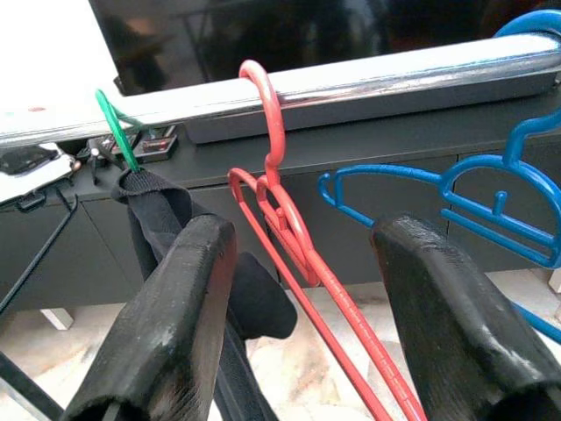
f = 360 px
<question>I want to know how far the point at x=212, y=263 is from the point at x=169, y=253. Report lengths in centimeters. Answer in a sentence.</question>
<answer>The vector from the point at x=212, y=263 to the point at x=169, y=253 has a length of 1.0 centimeters.</answer>
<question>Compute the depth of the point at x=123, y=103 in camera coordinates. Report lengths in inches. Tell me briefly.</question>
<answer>The point at x=123, y=103 is at a depth of 8.2 inches.</answer>
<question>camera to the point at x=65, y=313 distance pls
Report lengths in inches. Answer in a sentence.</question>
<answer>The camera sees the point at x=65, y=313 at a depth of 45.9 inches.</answer>
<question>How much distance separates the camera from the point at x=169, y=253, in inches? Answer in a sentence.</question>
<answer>The camera is separated from the point at x=169, y=253 by 3.0 inches.</answer>
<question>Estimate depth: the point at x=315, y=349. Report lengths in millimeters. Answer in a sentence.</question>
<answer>From the viewpoint of this photo, the point at x=315, y=349 is 975 millimeters away.</answer>
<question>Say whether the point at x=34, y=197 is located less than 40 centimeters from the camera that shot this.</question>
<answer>no</answer>
